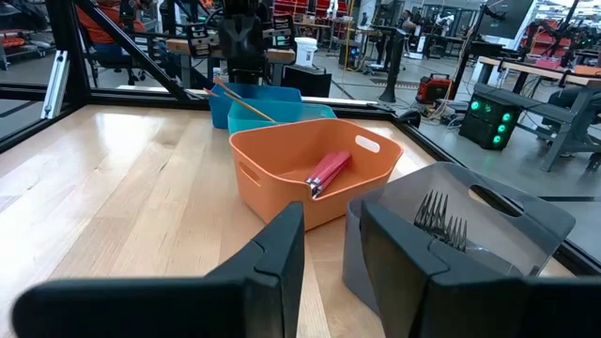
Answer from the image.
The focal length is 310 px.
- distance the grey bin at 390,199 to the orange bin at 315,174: 13.1 cm
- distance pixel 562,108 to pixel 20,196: 364.4 cm
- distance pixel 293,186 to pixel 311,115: 33.6 cm
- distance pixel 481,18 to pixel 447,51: 128.9 cm
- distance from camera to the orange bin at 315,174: 43.5 cm
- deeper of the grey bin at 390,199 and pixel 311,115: pixel 311,115
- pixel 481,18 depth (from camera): 284.4 cm
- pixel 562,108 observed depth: 272.6 cm
